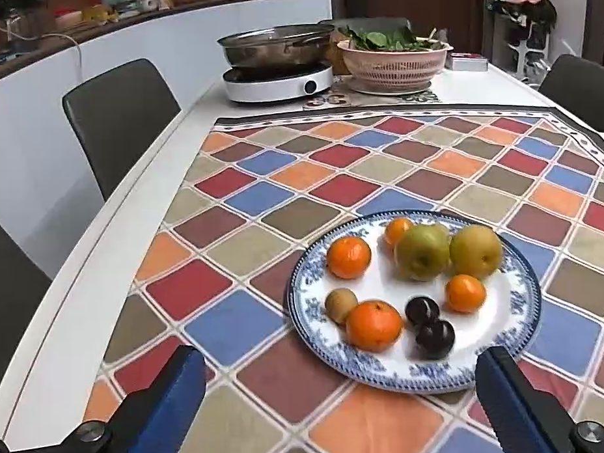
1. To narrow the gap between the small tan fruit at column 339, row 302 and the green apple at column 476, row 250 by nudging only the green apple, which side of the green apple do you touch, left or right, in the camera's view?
Right
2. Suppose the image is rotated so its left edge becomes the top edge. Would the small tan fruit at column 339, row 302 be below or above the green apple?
Above
